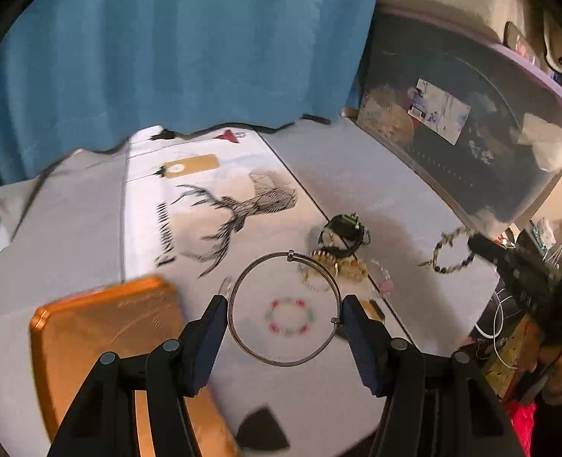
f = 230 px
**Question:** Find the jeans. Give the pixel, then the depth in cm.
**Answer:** No jeans in this image

**Question:** Locate a grey table and estimate the distance from the camera (cm).
**Answer:** x=380, y=194, 44.6 cm

**Question:** Report the depth value at pixel x=129, y=81.
**Answer:** 34.8 cm

**Question:** Which of these two is further from the camera: pixel x=408, y=150, pixel x=115, y=341?
**Answer:** Pixel x=408, y=150

**Question:** Is the white deer-print cloth near x=211, y=217 farther from the camera than pixel x=246, y=296, or is it the other way around?
**Answer:** The white deer-print cloth near x=211, y=217

